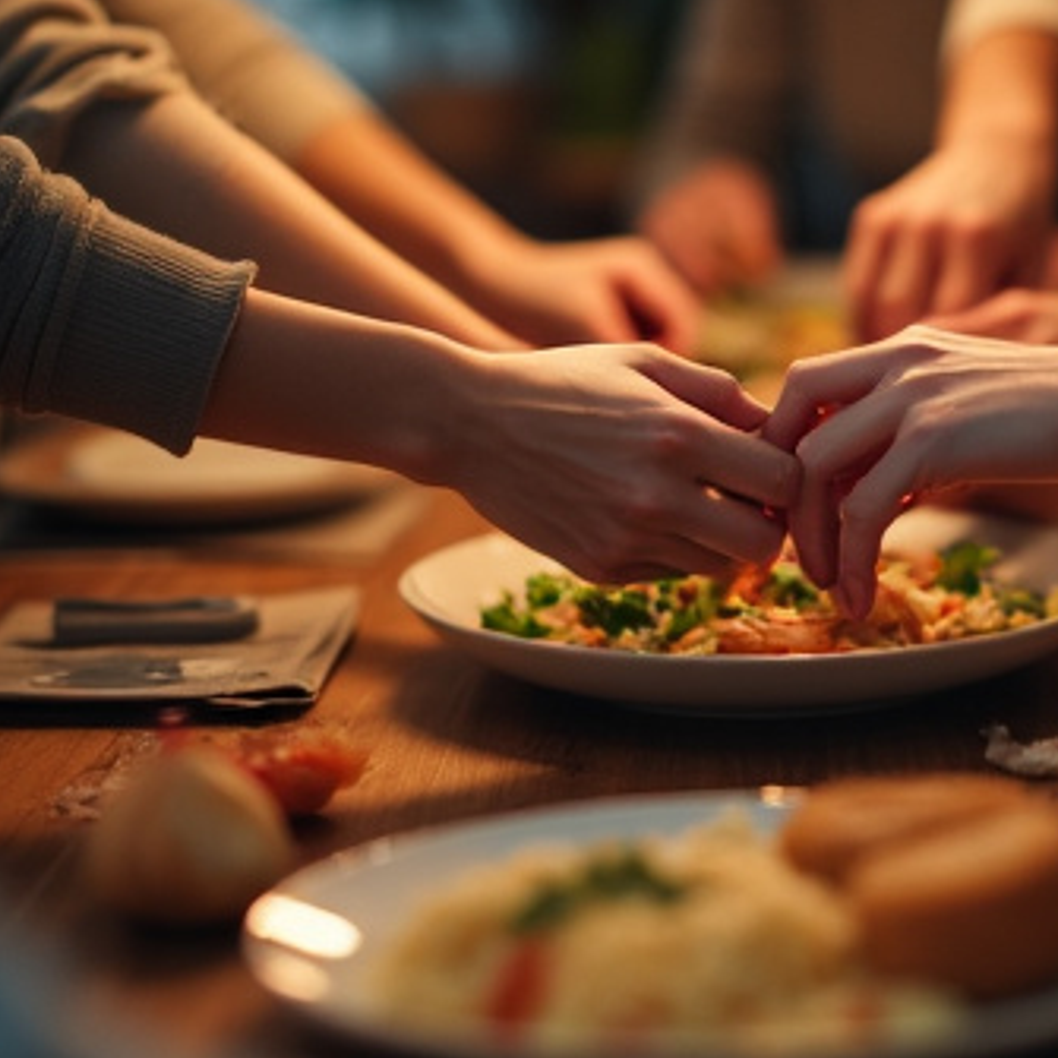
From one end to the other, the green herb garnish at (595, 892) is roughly 1.8 inches.
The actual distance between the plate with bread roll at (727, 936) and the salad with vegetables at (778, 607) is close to 17.5 inches.
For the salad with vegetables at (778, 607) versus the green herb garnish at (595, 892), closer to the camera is the green herb garnish.
